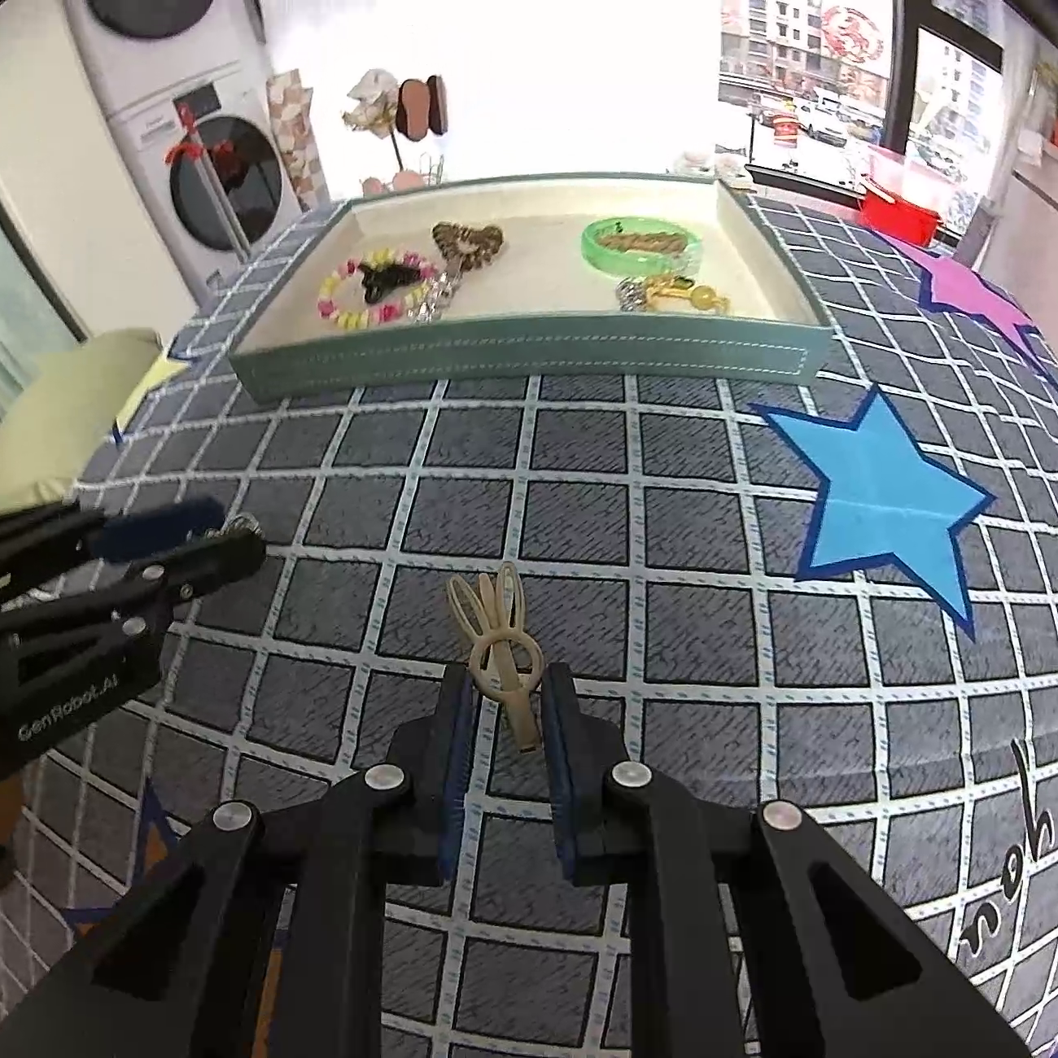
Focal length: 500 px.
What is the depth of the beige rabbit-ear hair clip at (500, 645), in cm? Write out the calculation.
Actual size ≈ 5.2 cm
Edge pixels: (479, 574), (532, 749)
Size in pixels = √((532 − 479)² + (749 − 574)²) = 183 px
Depth = focal length × actual size ÷ size in pixels = 500 × 5.2 ÷ 183 = 14.2 cm
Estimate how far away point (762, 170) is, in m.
1.222
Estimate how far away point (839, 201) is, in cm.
119.0
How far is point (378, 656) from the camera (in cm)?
15.9
